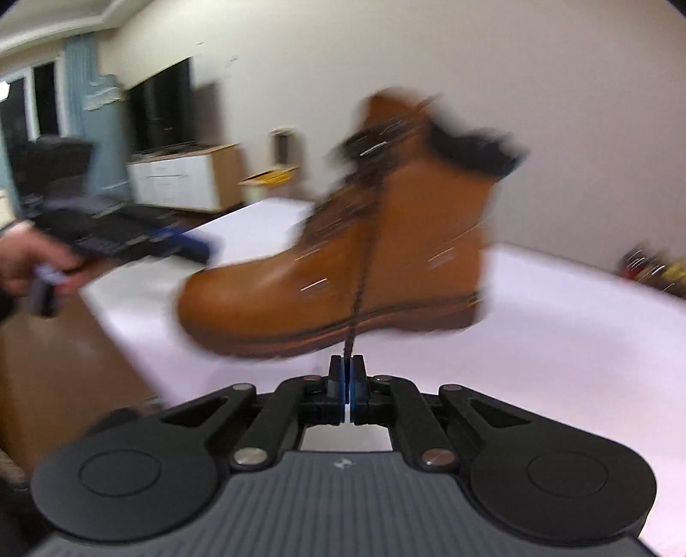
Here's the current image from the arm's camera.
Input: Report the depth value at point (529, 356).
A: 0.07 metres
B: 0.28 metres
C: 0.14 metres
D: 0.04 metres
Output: B
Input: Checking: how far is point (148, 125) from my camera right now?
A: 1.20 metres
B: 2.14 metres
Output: B
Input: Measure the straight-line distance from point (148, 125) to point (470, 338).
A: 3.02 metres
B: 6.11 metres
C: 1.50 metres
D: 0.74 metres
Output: A
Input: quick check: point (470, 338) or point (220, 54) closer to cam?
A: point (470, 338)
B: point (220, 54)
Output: A
